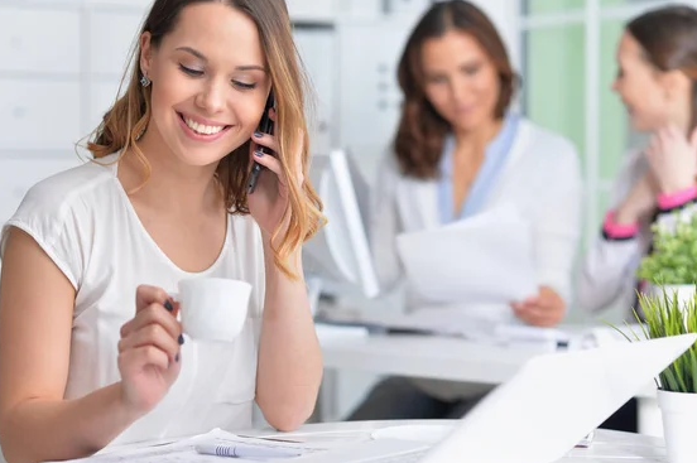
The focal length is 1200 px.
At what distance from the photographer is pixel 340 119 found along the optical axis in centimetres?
440

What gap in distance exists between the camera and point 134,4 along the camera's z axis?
4.04 metres

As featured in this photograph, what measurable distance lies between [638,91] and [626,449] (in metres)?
1.92

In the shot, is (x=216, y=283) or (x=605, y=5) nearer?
(x=216, y=283)

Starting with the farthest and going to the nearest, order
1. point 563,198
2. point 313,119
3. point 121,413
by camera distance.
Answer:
point 563,198, point 313,119, point 121,413

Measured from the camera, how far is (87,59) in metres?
3.98

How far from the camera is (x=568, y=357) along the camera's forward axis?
3.91 ft

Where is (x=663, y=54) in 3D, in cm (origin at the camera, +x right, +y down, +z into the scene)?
(84, -47, 320)

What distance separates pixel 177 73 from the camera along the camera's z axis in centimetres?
167

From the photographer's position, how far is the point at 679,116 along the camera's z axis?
127 inches

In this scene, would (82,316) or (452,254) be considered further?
(452,254)

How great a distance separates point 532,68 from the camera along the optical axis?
4.43 m

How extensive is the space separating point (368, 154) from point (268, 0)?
2.43 m

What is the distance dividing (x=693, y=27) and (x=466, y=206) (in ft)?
2.52

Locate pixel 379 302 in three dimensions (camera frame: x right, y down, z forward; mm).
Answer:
(102, 233, 3960)

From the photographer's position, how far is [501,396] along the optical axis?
1158 millimetres

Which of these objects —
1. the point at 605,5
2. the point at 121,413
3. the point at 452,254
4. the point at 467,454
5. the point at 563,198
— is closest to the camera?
the point at 467,454

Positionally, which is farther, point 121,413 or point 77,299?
point 77,299

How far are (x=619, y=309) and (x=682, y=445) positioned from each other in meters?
2.61

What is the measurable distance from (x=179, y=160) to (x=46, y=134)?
2240 millimetres

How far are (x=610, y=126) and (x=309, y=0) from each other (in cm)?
116

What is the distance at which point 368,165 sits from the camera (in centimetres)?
391

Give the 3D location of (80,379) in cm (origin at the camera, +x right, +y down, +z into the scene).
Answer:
(-39, 21, 174)
